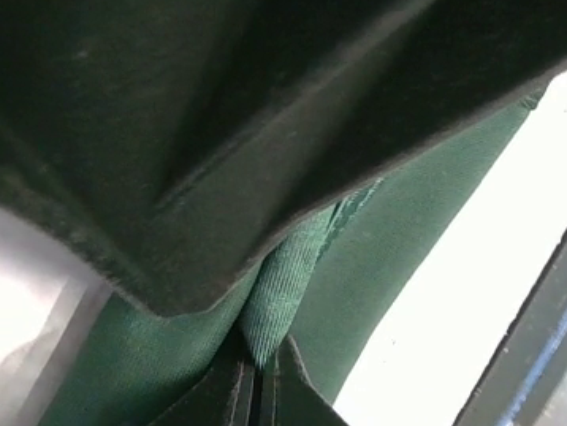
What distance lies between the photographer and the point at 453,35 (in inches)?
2.52

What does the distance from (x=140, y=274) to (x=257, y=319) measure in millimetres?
46

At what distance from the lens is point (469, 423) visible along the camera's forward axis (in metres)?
0.313

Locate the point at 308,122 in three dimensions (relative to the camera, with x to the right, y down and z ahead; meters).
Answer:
(0.003, -0.010, 0.073)

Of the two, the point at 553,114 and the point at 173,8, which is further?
the point at 553,114

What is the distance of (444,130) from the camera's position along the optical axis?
0.068 metres

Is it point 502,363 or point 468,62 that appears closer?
point 468,62

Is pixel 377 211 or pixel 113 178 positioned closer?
pixel 113 178

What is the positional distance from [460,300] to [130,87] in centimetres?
20.2

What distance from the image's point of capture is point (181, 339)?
0.117 m

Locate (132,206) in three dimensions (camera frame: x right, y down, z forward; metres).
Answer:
(-0.017, -0.001, 0.069)

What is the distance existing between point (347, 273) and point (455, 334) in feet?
0.383

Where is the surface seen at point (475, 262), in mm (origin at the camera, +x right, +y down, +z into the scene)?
(72, 18, 230)

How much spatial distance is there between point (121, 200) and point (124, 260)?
1.1 centimetres

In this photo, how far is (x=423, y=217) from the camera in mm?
153

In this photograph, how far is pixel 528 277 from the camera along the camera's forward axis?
0.276 meters

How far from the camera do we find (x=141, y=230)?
2.89 inches

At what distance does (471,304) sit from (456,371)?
38 mm

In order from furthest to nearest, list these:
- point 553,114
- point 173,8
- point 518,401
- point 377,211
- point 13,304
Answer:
point 518,401 > point 553,114 > point 377,211 > point 13,304 > point 173,8

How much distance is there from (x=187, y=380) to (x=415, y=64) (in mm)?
79

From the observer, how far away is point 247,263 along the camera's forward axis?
0.092 meters

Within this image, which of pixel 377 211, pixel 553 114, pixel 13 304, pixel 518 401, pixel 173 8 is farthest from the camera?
pixel 518 401

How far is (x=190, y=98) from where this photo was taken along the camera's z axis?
6.2 centimetres
